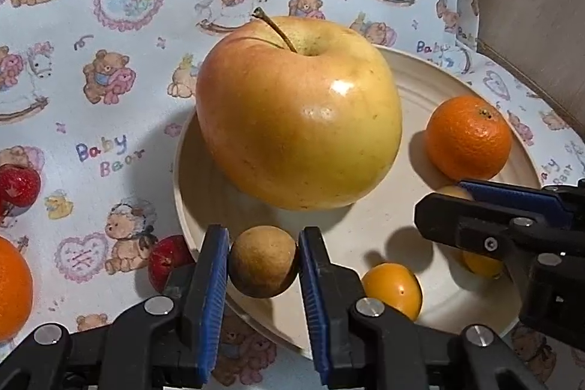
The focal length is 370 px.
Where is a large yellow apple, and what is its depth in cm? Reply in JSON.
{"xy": [298, 116], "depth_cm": 12.1}
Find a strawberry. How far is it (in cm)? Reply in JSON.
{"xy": [18, 185], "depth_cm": 15.6}
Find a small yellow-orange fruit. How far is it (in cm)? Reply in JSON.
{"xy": [392, 289], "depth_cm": 12.4}
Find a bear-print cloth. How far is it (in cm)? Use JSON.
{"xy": [115, 126], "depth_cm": 20.0}
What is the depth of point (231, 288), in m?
0.127
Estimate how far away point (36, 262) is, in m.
0.151
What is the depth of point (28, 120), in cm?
16.6
